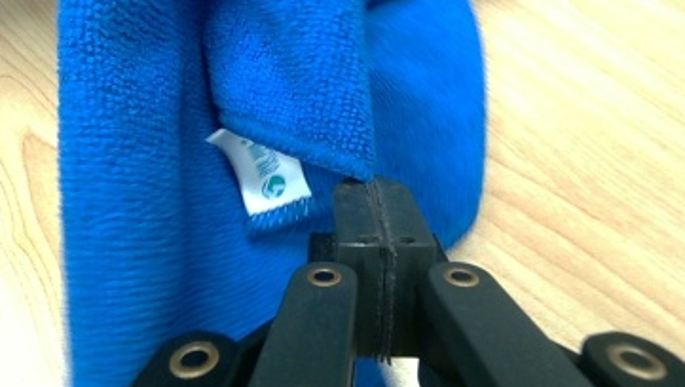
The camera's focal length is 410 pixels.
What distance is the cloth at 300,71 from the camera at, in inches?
4.8 inches.
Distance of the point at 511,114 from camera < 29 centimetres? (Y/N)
Y.
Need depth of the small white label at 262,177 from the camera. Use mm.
127 millimetres.
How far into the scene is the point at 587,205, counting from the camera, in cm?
14.3 centimetres.
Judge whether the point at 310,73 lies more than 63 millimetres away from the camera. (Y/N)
Y.
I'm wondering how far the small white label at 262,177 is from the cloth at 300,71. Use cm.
3.4 centimetres.
